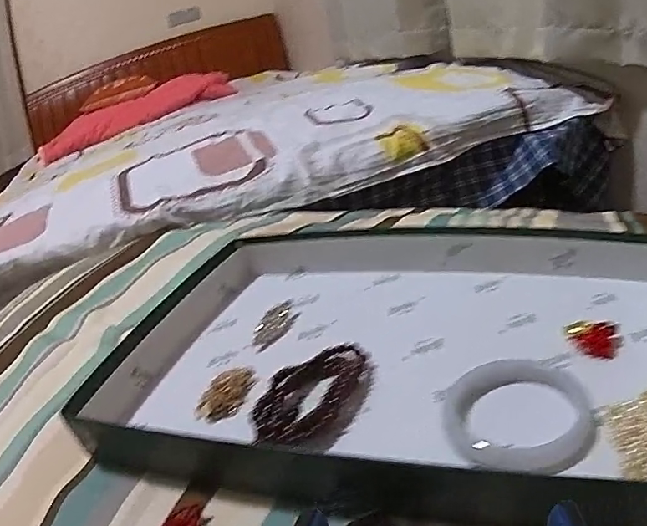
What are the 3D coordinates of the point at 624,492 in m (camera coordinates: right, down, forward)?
(0.096, 0.071, 0.132)

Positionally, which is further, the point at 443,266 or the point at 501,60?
the point at 501,60

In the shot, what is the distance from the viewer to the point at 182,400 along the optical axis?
29.0 centimetres

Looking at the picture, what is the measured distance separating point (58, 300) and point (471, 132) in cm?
67.6

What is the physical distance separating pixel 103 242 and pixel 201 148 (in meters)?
0.266

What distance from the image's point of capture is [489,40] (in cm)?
108.8

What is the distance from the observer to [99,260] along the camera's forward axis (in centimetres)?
63.3

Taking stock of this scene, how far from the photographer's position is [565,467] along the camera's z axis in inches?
7.12

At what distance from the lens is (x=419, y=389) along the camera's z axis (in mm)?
251

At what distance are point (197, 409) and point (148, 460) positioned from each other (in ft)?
0.151

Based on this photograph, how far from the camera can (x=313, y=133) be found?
2.852 ft

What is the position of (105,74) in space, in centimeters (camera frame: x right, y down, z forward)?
(-117.3, -104.2, 242.5)

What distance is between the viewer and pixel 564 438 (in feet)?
0.622

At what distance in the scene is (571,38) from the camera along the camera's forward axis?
0.825 m

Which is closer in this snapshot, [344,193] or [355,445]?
[355,445]

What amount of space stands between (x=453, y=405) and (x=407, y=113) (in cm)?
73.9

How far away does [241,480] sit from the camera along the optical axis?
208 mm

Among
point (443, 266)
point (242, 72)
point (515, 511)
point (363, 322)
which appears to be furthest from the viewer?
point (242, 72)

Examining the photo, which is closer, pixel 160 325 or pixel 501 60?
pixel 160 325

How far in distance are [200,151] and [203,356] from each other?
610 millimetres

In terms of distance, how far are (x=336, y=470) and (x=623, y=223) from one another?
0.362 metres

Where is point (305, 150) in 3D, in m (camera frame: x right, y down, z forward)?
(-0.034, -0.183, 0.824)

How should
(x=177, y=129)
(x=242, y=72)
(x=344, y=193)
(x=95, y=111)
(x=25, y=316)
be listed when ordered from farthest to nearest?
(x=242, y=72) > (x=95, y=111) > (x=177, y=129) > (x=344, y=193) > (x=25, y=316)
